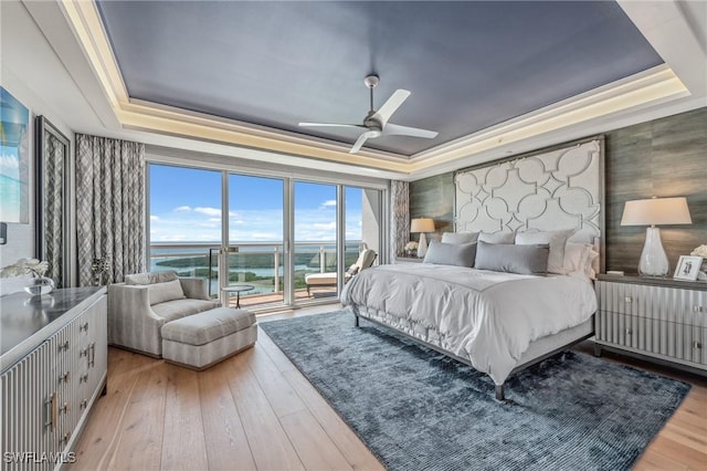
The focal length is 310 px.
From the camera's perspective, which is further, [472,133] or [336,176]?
[336,176]

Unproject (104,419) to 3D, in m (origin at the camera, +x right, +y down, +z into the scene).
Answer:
(-1.64, 1.21, 2.01)

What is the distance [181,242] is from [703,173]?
595cm

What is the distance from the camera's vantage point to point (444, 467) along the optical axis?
1.61m

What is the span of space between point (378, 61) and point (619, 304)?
3218mm

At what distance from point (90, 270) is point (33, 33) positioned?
259 centimetres

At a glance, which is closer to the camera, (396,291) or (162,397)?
(162,397)

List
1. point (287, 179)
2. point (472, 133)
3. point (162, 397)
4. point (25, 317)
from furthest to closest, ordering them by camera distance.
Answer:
point (287, 179)
point (472, 133)
point (162, 397)
point (25, 317)

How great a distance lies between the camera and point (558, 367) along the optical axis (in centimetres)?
278

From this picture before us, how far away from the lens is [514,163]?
4387 millimetres

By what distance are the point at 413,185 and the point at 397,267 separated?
10.1ft

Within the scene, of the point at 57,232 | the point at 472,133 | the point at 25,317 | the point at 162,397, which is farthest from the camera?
the point at 472,133

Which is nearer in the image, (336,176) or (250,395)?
(250,395)

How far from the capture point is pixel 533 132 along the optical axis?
3.89m

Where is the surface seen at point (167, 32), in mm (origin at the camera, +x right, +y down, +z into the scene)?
(-1366, -1487, 2246)

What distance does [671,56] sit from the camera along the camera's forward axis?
2137 millimetres

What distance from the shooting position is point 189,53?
249 cm

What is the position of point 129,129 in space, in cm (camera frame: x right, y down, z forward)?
(-247, -117, 338)

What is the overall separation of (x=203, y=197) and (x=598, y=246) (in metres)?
5.20

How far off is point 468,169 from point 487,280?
288 centimetres

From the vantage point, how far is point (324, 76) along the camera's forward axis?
2.84 meters

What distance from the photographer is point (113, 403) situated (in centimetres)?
222

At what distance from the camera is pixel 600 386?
7.96 feet
